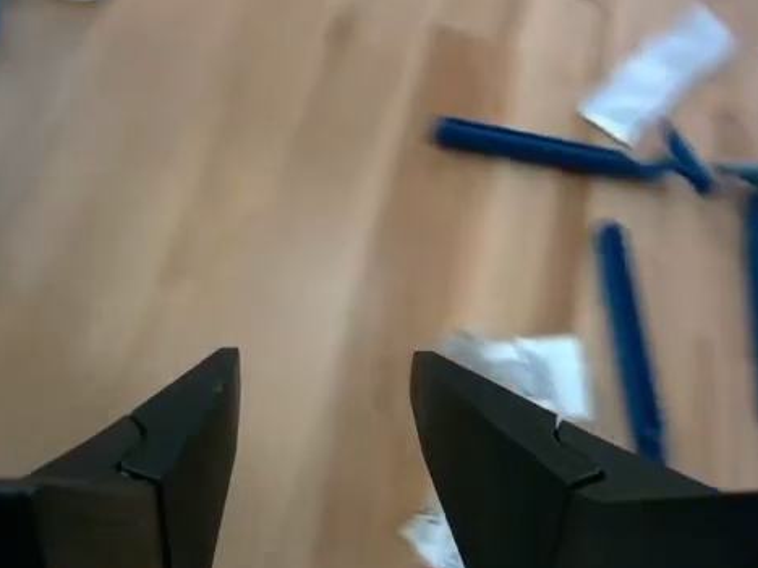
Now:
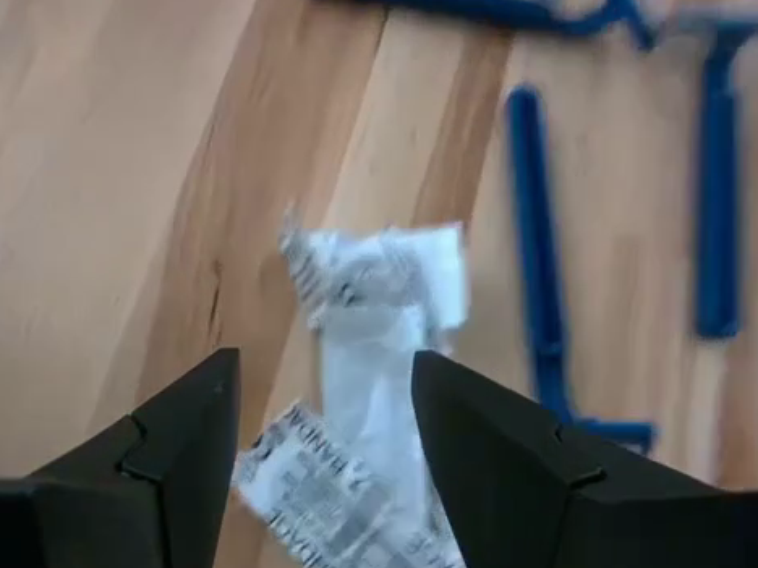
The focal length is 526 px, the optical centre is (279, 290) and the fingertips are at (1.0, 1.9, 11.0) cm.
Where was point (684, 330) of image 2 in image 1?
[754, 419]
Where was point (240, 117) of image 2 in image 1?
[389, 247]
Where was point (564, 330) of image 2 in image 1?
[660, 418]
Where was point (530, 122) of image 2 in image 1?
[617, 250]
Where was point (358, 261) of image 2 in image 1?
[497, 361]
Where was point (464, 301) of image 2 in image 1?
[586, 399]
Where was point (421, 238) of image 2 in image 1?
[545, 345]
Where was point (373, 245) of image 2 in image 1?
[507, 348]
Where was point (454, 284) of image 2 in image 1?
[575, 382]
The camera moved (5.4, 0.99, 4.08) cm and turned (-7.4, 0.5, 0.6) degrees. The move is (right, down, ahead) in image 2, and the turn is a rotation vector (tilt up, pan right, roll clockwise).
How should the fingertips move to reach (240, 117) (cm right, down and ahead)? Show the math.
In image 1: (389, 247)
Lens distortion: small
Without the rotation = (389, 247) rotated by (7.4, -0.5, -0.6) degrees = (385, 176)
Disparity in x = 385 - 240 = 145 px
Pixels from centre = 385 - 279 = 106 px
Depth = (focal length * move right - pixels from centre * move ahead) / disparity = (526 * 5.4 - 106 * 4.08) / 145 = (2840.4 - 432.48) / 145 = 2407.92 / 145 = 16.6 cm
Right of the camera = (x - centre x) * depth / focal length = (240 - 279) * 16.6 / 526 = -1.2 cm
Down from the camera = (y - centre y) * depth / focal length = (117 - 290) * 16.6 / 526 = -5.5 cm
From the fingertips = (right, down, depth) - fingertips = (-1.2, -5.5, 16.6) - (1.0, 1.9, 11.0) = (-2.2, -7.4, 5.6) cm
Would the fingertips close on that exact spot? no
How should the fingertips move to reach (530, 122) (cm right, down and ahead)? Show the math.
In image 1: (617, 250)
Lens distortion: small
Without the rotation = (617, 250) rotated by (7.4, -0.5, -0.6) degrees = (616, 177)
Disparity in x = 616 - 530 = 86 px
Pixels from centre = 616 - 279 = 337 px
Depth = (focal length * move right - pixels from centre * move ahead) / disparity = (526 * 5.4 - 337 * 4.08) / 86 = (2840.4 - 1374.96) / 86 = 1465.44 / 86 = 17.0 cm
Right of the camera = (x - centre x) * depth / focal length = (530 - 279) * 17.0 / 526 = 8.1 cm
Down from the camera = (y - centre y) * depth / focal length = (122 - 290) * 17.0 / 526 = -5.4 cm
From the fingertips = (right, down, depth) - fingertips = (8.1, -5.4, 17.0) - (1.0, 1.9, 11.0) = (7.1, -7.3, 6.0) cm
Would the fingertips close on that exact spot? no
